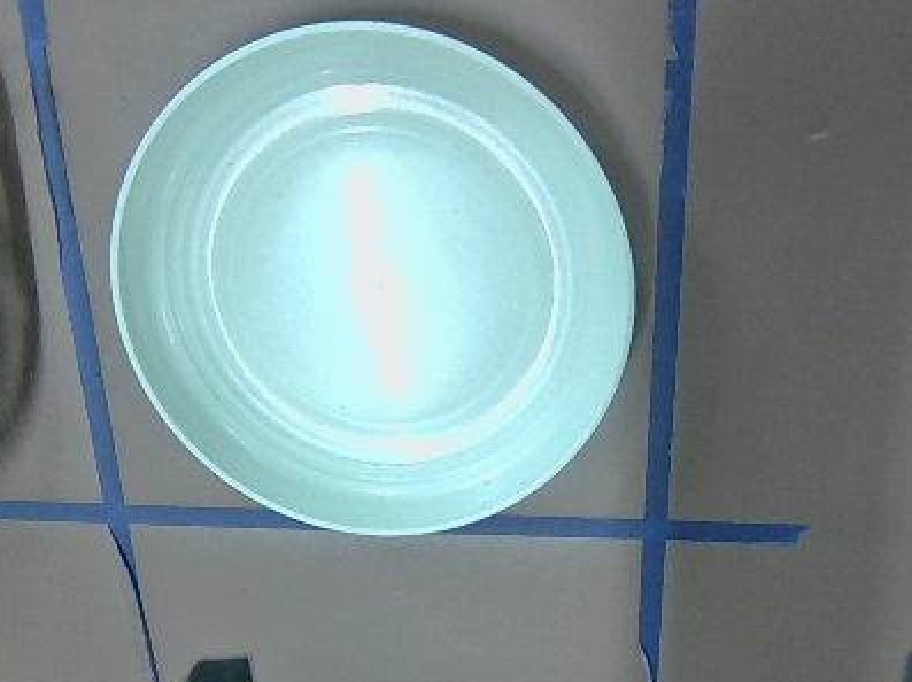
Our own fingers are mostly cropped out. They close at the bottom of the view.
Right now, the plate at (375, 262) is 27.7cm from the gripper tips.
